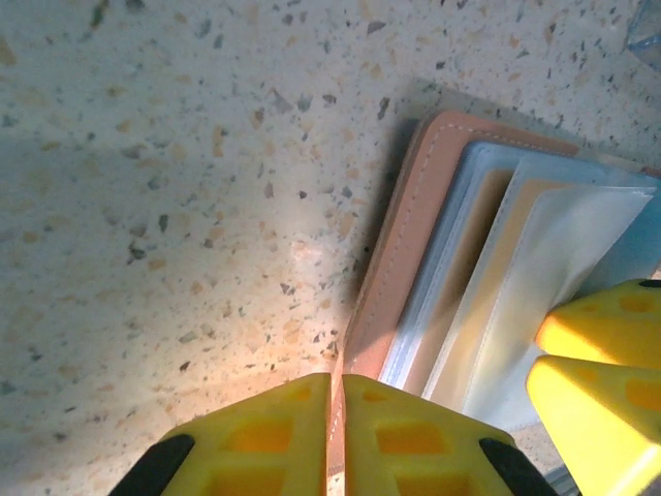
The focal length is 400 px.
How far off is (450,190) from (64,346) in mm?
82

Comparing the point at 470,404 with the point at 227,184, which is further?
the point at 470,404

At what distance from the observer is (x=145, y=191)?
0.06m

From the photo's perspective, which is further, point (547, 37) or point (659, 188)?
point (659, 188)

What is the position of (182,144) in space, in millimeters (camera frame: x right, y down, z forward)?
(-23, -16, 63)

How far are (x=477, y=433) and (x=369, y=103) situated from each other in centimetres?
6.1

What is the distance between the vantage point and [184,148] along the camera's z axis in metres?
0.06

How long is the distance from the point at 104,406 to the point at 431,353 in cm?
8.2

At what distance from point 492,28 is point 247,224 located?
2.54 inches

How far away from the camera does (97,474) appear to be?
0.272 feet

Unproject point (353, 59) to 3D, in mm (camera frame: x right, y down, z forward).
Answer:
(4, -33, 71)

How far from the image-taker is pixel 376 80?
0.07 metres

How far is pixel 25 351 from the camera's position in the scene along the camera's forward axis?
2.56 inches

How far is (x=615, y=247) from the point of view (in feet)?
0.49

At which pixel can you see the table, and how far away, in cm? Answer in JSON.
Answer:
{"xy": [155, 207], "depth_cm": 6.5}

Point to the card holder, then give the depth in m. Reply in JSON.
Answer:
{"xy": [399, 259], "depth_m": 0.093}

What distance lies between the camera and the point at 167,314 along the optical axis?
75 millimetres

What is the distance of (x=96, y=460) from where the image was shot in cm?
8.1

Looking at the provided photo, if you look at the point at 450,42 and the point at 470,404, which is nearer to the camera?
the point at 450,42
